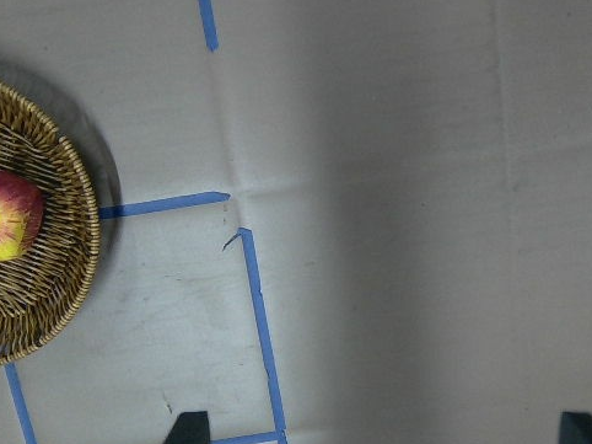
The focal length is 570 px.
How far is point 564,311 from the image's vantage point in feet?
1.72

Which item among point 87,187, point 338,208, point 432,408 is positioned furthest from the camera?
point 432,408

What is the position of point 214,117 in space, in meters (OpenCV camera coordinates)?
(-0.069, -0.088, 0.487)

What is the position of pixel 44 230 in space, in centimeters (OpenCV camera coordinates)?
(-21.0, 0.7, 48.9)

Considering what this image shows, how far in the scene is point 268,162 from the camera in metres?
0.49

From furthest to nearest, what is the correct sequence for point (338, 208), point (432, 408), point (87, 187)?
point (432, 408) → point (338, 208) → point (87, 187)

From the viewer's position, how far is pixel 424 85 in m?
0.49

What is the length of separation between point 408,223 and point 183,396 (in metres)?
0.26

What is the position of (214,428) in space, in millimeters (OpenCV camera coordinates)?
(-77, 195, 535)

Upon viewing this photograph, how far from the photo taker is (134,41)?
0.48 metres

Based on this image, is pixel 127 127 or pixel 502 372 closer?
pixel 127 127

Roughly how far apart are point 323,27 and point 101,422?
40.6 centimetres

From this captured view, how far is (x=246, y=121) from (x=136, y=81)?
0.09 metres

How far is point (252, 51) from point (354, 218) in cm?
16.6

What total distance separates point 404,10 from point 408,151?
0.12 m

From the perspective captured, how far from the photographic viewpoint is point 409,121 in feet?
1.61

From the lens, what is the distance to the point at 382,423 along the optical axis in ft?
1.77

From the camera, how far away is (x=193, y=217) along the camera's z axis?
50.2 cm

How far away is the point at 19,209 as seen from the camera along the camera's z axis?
1.510 feet

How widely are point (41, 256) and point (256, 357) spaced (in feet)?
0.67

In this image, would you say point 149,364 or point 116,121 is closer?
point 116,121

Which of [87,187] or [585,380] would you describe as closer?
[87,187]

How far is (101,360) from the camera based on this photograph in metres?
0.52
